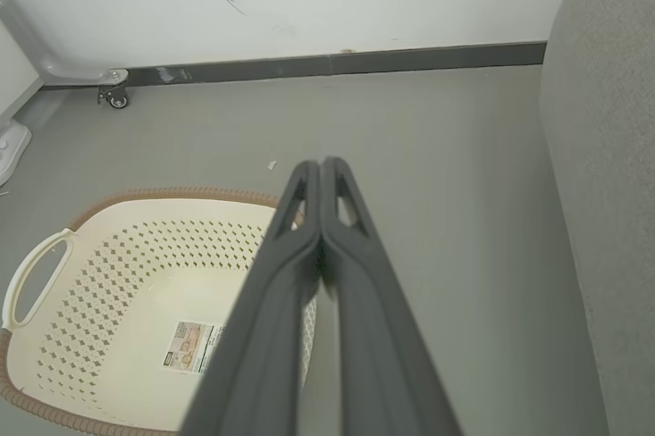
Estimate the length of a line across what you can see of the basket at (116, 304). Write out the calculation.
Real size: about 23.6 cm
Edges: (64, 425), (167, 189)
Size in pixels = sqrt((167 - 64)^2 + (425 - 189)^2) = 257 px
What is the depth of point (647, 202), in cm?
25.4
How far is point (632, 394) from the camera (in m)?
0.256
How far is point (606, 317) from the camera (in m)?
0.298
